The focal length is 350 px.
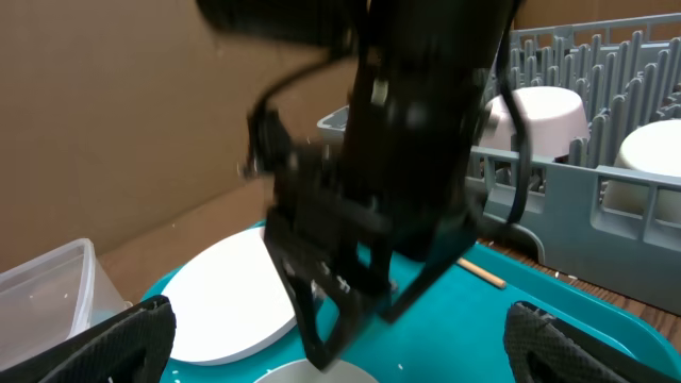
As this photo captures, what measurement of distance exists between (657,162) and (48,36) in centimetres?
64.8

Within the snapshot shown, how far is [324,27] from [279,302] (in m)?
0.269

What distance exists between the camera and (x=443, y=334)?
275 millimetres

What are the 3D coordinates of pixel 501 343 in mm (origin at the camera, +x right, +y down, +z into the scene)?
(120, 113, 258)

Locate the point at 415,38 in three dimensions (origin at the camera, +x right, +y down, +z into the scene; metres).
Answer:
(0.027, -0.056, 0.125)

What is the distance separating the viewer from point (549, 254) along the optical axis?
0.305 meters

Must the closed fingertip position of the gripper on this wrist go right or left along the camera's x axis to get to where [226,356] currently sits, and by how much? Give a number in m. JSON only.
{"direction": "left", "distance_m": 0.096}

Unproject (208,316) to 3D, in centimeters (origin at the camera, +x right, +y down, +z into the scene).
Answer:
(-13.4, 12.4, 34.6)

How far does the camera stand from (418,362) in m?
0.260

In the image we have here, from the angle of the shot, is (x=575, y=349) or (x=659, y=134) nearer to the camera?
(x=575, y=349)

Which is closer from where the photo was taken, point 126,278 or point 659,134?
point 659,134

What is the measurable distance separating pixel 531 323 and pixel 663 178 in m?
0.212

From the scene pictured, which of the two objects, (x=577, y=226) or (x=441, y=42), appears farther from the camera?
(x=577, y=226)

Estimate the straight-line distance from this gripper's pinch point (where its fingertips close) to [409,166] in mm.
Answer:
68

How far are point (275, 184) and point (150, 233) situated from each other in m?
0.502

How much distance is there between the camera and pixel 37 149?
466mm

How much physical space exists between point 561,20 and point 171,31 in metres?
0.859

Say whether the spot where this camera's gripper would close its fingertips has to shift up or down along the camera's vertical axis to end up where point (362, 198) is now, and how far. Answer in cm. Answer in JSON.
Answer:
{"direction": "up", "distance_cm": 3.2}

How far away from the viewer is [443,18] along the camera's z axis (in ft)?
0.396

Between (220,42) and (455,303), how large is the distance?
0.506 metres

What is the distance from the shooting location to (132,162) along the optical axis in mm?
530

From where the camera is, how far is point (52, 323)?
0.364 metres

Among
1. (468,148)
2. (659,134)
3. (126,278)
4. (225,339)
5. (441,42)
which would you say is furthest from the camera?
(126,278)

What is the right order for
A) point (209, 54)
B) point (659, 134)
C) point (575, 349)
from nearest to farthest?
point (575, 349) < point (659, 134) < point (209, 54)

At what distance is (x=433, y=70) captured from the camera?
0.127 m

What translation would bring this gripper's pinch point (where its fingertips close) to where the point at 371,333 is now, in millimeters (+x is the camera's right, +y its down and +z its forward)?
(27, 86, 197)

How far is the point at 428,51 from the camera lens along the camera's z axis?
0.125m
